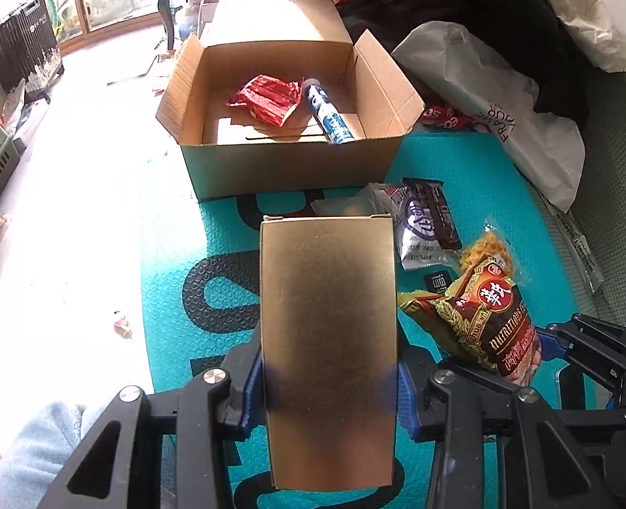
Work out whether the gold box at (328, 352) or the mat at (176, 343) is the more distant one. mat
Which object has the greater depth, pixel (207, 188) or pixel (404, 299)? pixel (207, 188)
Of pixel (338, 386) and pixel (573, 207), is the latter farther from the camera? Yes.
How far off is pixel (179, 169) from whoever took this picture? Report lengths in meters. Digits only. 0.335
Farther one, pixel (182, 92) or pixel (505, 416)? pixel (182, 92)
Find the distance between the mat at (176, 343) and the gold box at (328, 352). Report lengths in meters. Digits only. 0.222
